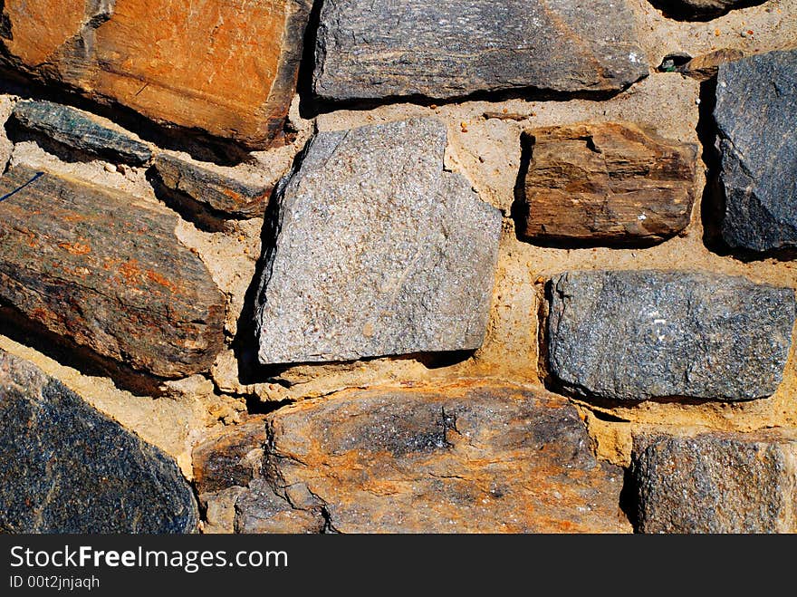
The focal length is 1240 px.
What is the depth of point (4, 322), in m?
1.18
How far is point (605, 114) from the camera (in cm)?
112.5
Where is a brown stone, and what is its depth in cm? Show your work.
Position in the image: (431, 465)
Edge pixels: (265, 465), (621, 470)
Span in the image = sqrt((621 - 265)^2 + (470 - 465)^2) = 356 px
Real span ≈ 31.5 cm
Distance = focal length * real span / span in the image = 1240 * 31.5 / 356 = 109.7 cm
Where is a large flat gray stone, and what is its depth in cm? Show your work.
Position in the image: (376, 251)
Edge pixels: (287, 361), (445, 126)
Span in the image = sqrt((445 - 287)^2 + (361 - 126)^2) = 283 px
Real span ≈ 25.4 cm
Distance = focal length * real span / span in the image = 1240 * 25.4 / 283 = 111.3 cm
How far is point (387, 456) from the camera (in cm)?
109.8
